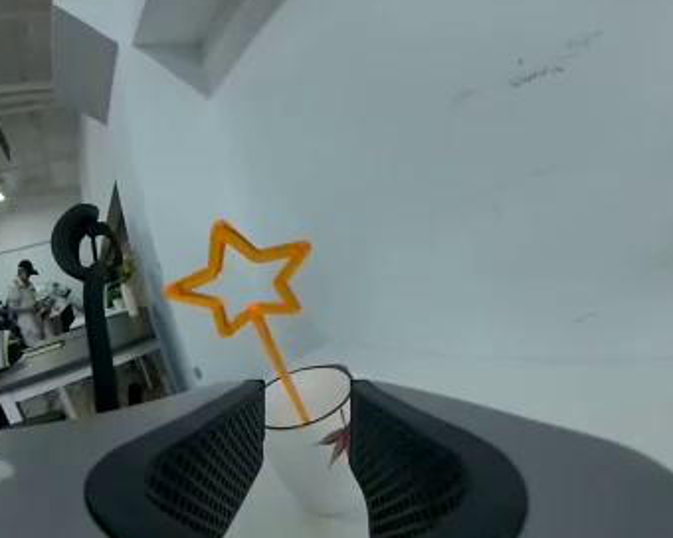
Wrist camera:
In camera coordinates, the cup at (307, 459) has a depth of 17.7 centimetres.
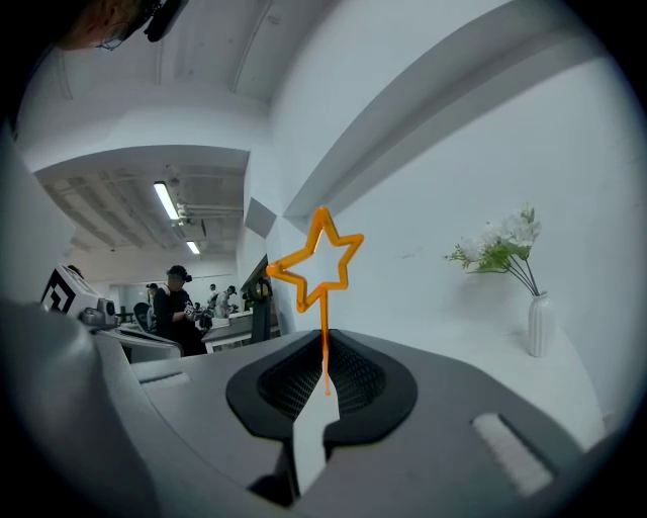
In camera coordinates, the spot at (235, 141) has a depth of 96.2 centimetres.
